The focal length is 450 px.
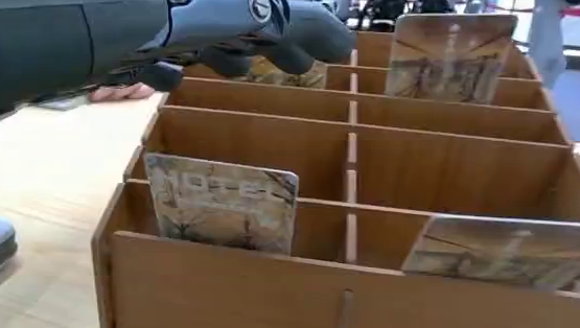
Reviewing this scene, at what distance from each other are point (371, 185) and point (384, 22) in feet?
6.535

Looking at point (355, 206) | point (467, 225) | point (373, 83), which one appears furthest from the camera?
point (373, 83)

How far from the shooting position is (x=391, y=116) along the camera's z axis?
22.7cm

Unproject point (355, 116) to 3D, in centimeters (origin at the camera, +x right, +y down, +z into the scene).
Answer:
(3.0, -2.2, 21.8)

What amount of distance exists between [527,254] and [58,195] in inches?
12.09

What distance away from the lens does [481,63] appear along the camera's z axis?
8.68 inches

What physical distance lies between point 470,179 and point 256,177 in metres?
0.118

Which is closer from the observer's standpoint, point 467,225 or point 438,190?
point 467,225

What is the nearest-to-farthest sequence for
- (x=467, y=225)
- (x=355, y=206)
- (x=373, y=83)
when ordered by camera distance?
(x=467, y=225) → (x=355, y=206) → (x=373, y=83)

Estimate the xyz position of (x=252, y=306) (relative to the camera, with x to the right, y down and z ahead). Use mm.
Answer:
(-14, 53, 164)

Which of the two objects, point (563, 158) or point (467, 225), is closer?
point (467, 225)

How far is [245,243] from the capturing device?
0.165 m

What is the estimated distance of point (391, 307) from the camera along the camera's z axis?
0.160 meters

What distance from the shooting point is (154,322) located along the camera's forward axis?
0.171 meters

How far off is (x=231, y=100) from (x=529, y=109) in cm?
15.2

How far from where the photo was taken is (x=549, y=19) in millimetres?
3309

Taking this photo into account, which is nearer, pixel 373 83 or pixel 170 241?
pixel 170 241

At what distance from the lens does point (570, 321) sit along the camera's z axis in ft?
0.514

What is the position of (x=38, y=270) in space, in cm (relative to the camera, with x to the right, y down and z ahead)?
(-14.3, 6.0, 23.6)

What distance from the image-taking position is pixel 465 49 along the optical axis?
21.6 cm

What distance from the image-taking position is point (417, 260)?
14.9 centimetres

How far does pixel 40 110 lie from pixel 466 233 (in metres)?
0.553

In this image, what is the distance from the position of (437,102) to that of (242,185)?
122 millimetres
